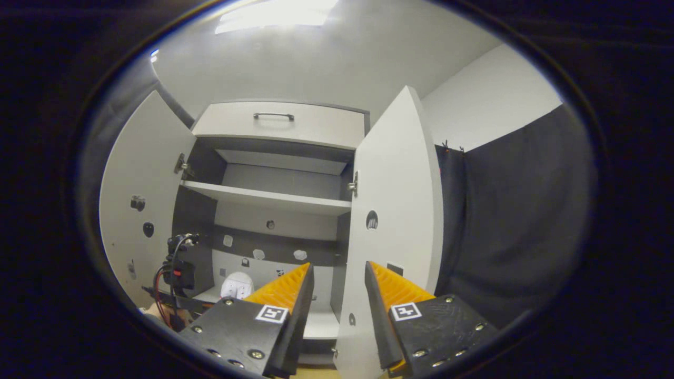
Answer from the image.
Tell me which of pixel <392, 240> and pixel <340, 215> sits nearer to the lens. pixel <392, 240>
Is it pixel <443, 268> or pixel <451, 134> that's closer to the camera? pixel <443, 268>
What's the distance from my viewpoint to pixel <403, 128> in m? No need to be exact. 0.20 m
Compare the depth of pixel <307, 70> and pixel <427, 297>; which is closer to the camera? pixel <427, 297>
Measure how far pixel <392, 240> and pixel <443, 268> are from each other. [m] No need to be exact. 0.85 m
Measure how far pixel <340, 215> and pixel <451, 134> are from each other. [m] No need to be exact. 1.31 m
